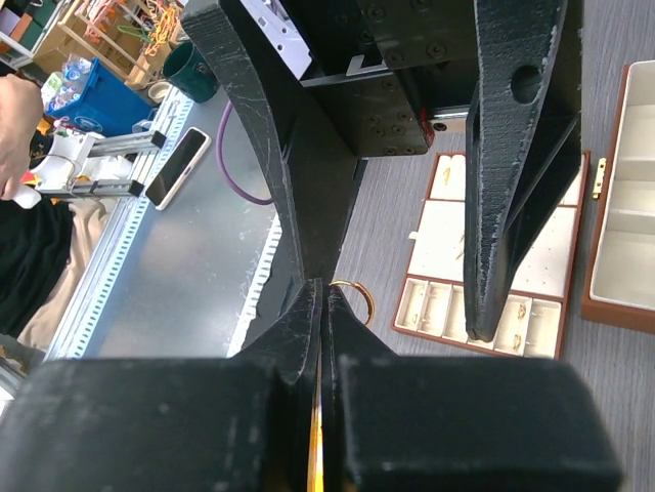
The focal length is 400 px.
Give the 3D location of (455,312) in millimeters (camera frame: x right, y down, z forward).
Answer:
(128, 67, 405)

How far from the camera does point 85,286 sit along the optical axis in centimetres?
78.7

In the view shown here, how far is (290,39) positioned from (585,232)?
355 millimetres

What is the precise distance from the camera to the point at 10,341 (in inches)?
36.97

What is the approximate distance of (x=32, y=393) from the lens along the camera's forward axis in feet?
0.106

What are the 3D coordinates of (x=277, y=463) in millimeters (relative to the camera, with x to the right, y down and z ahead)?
(-6, 26, 48)

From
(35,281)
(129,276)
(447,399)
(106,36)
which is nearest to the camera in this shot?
(447,399)

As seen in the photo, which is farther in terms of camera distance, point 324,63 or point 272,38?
point 272,38

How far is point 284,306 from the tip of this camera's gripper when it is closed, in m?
0.383

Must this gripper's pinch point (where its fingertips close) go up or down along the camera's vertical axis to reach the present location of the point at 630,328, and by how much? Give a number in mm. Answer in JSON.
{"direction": "down", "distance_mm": 51}

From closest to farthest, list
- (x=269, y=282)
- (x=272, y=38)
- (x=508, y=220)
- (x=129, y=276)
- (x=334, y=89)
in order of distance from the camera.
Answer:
(x=508, y=220), (x=334, y=89), (x=272, y=38), (x=269, y=282), (x=129, y=276)

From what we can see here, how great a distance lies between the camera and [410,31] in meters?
0.127

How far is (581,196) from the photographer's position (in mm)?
374

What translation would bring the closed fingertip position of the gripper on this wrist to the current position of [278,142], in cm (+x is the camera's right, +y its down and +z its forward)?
(-1.6, -5.6, 0.0)

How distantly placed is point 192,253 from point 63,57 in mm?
2972

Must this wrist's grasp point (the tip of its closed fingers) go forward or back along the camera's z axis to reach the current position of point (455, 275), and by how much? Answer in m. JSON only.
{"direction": "forward", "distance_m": 0.256}

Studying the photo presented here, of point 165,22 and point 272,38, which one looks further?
point 165,22

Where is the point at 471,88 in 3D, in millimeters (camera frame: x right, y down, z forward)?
(54, -59, 150)

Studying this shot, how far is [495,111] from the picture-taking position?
107 mm

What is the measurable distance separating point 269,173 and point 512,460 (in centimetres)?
14.2

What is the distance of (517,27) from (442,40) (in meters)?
0.035

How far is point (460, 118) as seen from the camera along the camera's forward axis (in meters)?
0.164

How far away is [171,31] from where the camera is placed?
2728 mm

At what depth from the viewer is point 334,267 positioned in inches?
7.15

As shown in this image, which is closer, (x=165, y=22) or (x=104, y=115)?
(x=104, y=115)

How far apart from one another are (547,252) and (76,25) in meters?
3.325

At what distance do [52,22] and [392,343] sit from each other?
3494 millimetres
